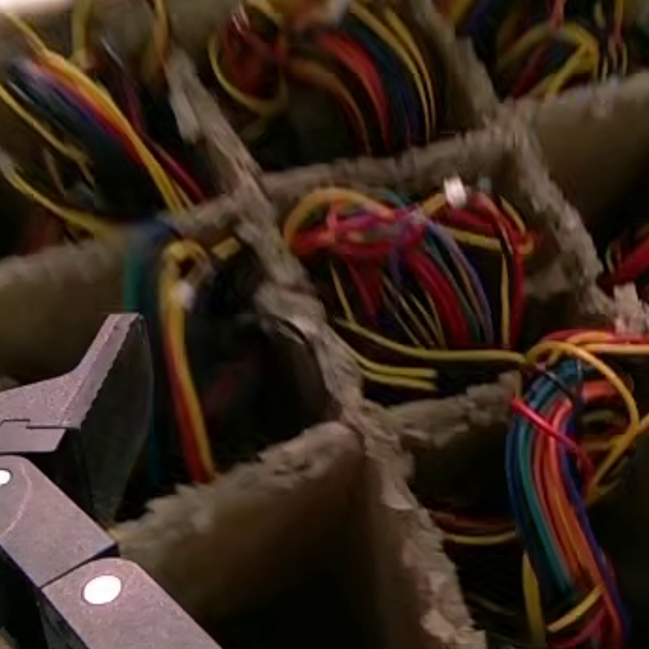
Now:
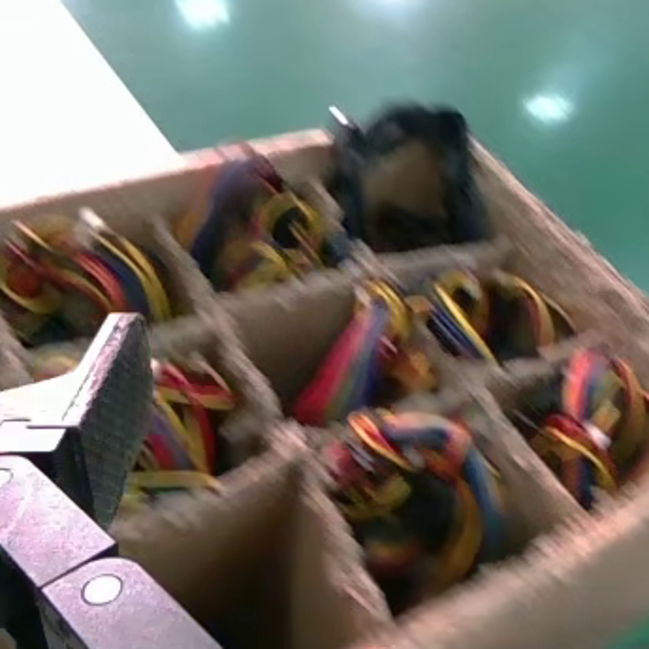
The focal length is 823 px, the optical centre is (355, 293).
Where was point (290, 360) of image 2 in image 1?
[599, 194]
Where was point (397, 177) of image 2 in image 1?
out of view
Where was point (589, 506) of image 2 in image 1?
out of view
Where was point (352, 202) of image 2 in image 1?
out of view
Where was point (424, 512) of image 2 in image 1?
out of view
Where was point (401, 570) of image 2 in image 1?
out of view
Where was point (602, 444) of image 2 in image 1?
out of view
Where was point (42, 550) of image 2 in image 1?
on the gripper
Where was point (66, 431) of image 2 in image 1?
on the gripper
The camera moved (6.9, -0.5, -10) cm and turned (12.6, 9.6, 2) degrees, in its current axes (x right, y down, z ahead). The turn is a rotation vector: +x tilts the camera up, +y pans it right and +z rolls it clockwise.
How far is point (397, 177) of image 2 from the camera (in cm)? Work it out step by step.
Same point in image 1: out of view, so can't triangulate
Depth ≈ 48.8 cm
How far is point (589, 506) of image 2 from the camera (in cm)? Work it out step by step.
Same point in image 1: out of view, so can't triangulate
Depth ≈ 35.6 cm
